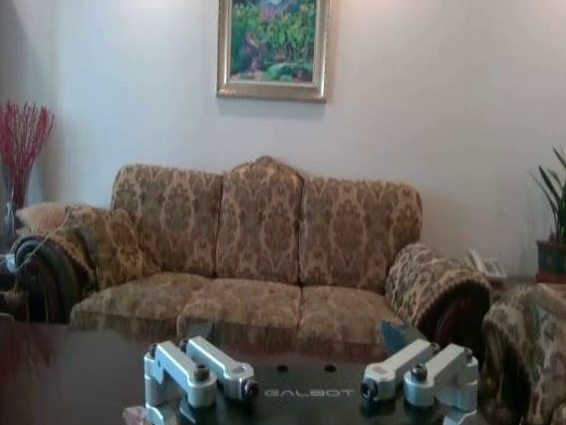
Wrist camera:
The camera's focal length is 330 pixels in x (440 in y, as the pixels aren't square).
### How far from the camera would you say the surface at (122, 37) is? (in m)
The surface at (122, 37) sits about 2.380 m away.

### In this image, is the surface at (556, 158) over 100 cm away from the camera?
yes

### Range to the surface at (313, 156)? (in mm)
Its depth is about 2297 mm.

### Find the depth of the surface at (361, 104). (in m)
Depth: 2.258 m.

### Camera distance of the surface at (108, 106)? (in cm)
I'd say 240.3 cm.

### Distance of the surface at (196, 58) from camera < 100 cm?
no

